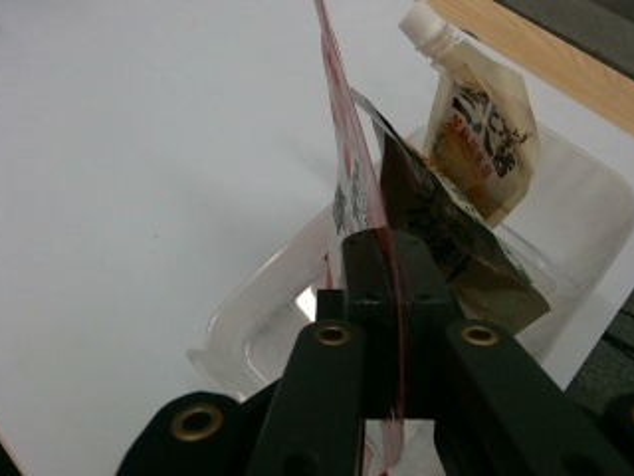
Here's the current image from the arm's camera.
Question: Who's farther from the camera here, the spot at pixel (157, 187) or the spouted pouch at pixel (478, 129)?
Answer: spot at pixel (157, 187)

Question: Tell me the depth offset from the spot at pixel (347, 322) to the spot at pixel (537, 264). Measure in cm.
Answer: 23.2

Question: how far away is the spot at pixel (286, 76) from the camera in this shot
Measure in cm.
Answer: 39.7

